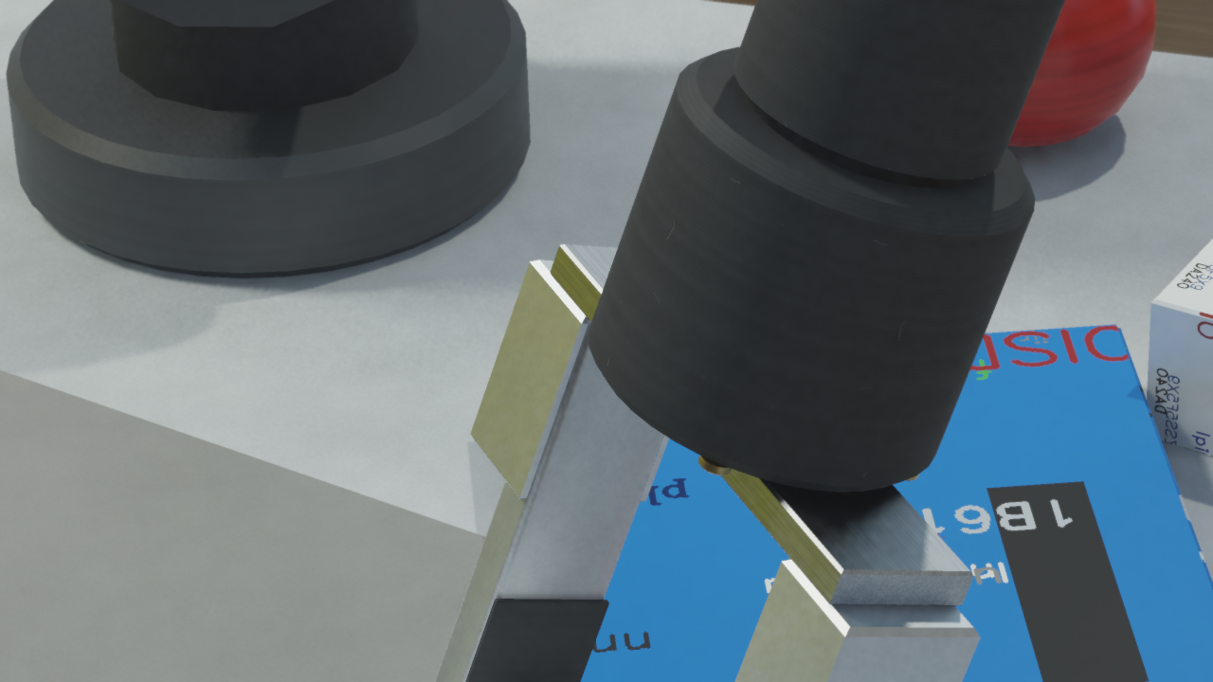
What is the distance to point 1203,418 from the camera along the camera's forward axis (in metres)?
0.97

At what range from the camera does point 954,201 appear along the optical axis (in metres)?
0.59

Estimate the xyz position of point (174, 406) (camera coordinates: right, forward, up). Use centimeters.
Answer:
(-10.5, 100.9, -1.6)

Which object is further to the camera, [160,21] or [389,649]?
[160,21]

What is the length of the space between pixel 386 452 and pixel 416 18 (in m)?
0.15

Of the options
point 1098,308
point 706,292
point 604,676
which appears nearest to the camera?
point 706,292

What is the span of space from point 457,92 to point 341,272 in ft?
0.18

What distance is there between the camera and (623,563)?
91.6 cm

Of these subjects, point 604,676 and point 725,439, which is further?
point 604,676

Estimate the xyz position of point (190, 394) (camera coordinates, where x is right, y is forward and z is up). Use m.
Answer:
(-0.102, 1.014, -0.013)

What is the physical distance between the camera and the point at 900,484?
0.94 meters

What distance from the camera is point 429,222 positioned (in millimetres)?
1065

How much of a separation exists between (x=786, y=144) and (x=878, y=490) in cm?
5.6

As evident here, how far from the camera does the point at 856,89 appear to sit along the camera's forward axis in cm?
57.6

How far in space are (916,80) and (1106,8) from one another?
1.662ft

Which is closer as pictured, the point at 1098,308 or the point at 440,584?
the point at 440,584

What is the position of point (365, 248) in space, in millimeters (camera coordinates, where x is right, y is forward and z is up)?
(-62, 1058, 24)

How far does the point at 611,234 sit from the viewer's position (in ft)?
3.52

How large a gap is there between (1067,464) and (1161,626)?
6.5 cm

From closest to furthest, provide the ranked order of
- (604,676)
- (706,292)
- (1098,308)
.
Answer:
(706,292), (604,676), (1098,308)

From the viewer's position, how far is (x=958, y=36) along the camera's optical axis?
572 mm

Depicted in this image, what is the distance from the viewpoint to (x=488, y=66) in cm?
108.0

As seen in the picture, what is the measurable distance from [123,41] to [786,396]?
20.37 inches
